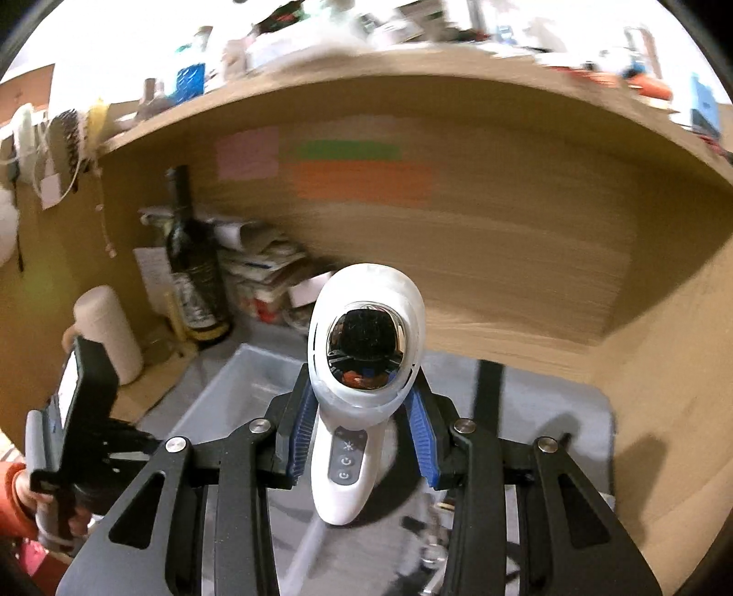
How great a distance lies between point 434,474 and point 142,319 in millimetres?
564

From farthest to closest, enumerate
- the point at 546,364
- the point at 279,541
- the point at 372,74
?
the point at 546,364
the point at 279,541
the point at 372,74

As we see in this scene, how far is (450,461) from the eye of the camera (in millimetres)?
68

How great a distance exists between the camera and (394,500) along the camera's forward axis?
8.92 inches

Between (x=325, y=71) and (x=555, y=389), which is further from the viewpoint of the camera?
(x=555, y=389)

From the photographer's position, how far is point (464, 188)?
1.093 feet

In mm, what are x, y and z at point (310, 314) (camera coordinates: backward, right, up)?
(-416, -72, -15)

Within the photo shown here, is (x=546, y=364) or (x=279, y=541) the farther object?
(x=546, y=364)

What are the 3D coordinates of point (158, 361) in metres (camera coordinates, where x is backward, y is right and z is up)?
(-0.393, -0.346, -0.099)

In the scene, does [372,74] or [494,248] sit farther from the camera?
[494,248]

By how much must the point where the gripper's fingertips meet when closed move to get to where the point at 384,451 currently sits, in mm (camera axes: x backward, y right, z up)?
(-147, 27, -123)

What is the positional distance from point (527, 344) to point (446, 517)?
0.31 m

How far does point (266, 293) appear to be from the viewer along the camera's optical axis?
1.312 ft

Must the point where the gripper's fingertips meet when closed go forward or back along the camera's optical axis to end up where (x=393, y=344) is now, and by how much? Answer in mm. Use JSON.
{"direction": "back", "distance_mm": 26}

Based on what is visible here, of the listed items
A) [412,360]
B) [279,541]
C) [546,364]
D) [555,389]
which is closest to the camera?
[412,360]

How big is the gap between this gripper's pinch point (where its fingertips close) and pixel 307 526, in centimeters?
19.1

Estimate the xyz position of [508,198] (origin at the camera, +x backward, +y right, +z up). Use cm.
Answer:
(-31.7, 19.6, 13.8)

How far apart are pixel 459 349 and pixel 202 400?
0.39 metres

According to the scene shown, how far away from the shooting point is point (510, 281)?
368mm

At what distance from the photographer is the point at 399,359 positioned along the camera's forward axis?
103 millimetres

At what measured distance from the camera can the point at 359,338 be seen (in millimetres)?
104

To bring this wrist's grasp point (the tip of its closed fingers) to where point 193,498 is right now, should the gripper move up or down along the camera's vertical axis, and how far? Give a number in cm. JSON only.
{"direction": "down", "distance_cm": 1.8}

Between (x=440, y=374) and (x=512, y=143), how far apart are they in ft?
1.07

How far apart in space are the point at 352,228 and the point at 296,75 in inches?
11.40

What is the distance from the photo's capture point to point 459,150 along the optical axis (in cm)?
31.0

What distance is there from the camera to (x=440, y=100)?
0.619 ft

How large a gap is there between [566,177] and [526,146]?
68mm
